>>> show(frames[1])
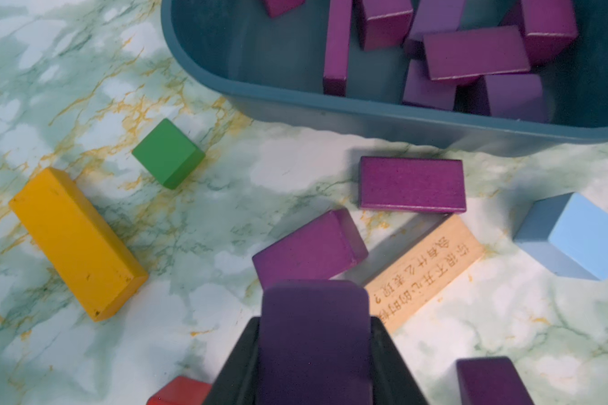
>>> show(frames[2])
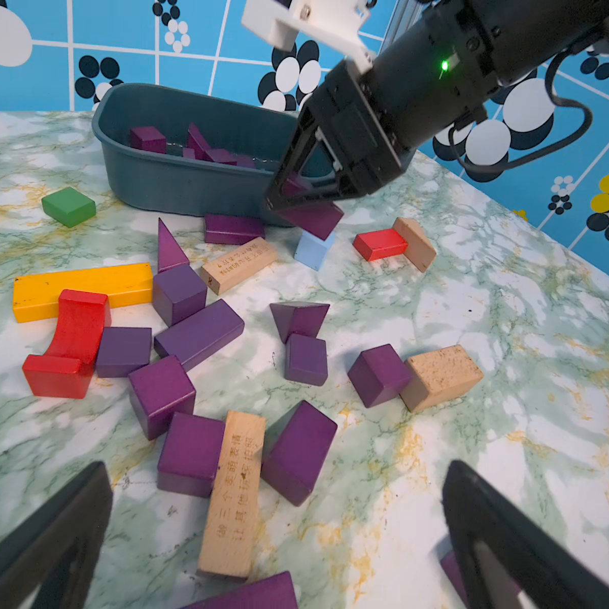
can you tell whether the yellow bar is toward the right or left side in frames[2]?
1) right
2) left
2
